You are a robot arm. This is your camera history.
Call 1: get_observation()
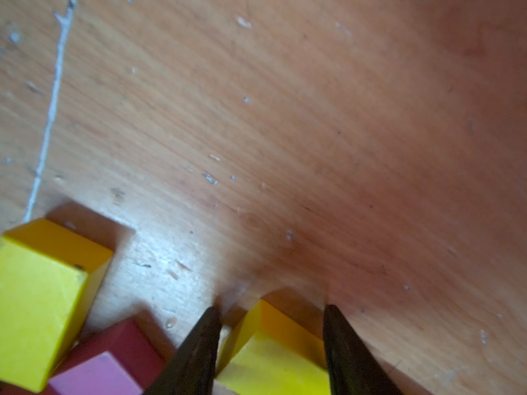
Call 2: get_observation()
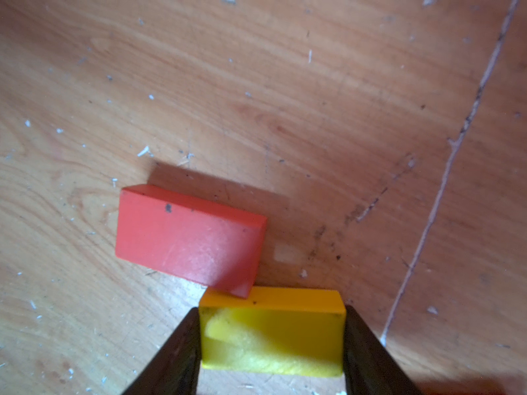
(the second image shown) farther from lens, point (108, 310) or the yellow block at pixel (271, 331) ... Point (108, 310)
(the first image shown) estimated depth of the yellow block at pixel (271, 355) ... 8.5 centimeters
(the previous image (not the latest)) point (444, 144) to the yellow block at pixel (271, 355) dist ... 9.9 centimeters
